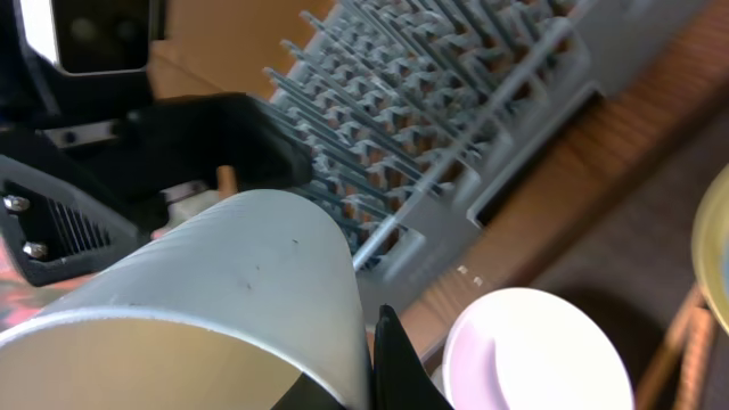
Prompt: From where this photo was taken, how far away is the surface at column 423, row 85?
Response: 448 millimetres from the camera.

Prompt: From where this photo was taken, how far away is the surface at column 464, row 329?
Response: 282 millimetres from the camera.

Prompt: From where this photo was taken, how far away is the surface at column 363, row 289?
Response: 336 millimetres from the camera.

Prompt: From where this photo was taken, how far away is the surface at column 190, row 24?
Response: 683 millimetres from the camera.

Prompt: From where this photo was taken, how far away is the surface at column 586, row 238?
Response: 287 millimetres from the camera.

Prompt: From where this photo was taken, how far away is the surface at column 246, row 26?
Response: 712 millimetres from the camera.

